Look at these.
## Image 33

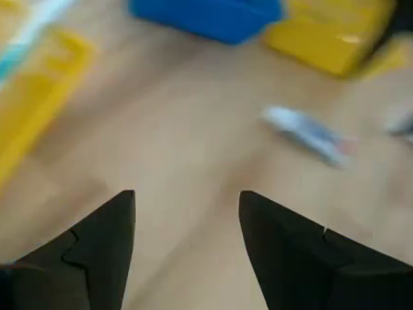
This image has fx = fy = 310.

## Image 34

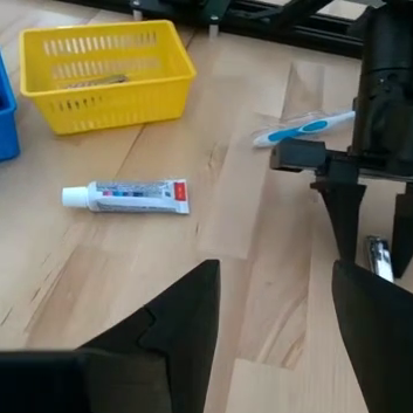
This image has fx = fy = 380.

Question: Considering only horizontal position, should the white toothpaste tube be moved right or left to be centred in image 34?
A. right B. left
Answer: A

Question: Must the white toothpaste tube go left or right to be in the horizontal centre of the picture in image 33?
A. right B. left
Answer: B

